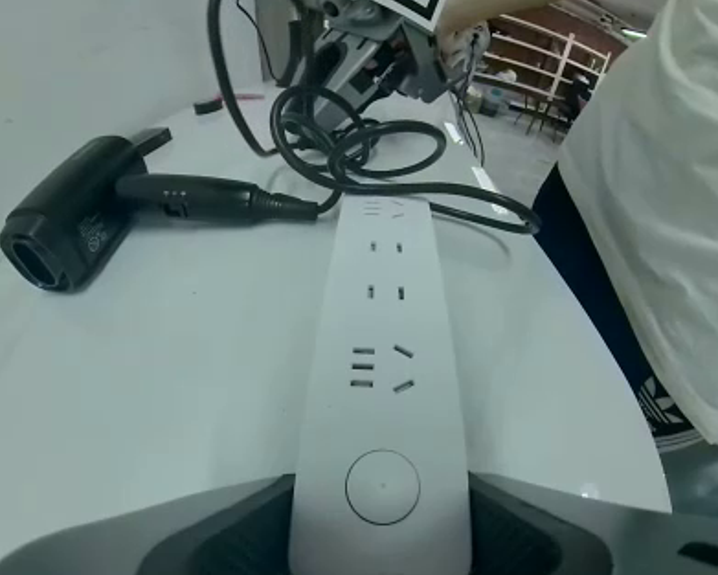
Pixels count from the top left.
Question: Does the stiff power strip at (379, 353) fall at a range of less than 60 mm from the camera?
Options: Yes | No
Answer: No

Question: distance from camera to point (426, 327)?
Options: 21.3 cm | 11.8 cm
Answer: 11.8 cm

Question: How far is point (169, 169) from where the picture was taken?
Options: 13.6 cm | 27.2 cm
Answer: 27.2 cm

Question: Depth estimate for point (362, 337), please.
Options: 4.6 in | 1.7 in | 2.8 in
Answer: 4.6 in

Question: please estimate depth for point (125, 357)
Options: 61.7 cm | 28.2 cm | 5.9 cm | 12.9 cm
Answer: 12.9 cm

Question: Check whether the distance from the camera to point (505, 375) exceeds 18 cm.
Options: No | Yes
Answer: No

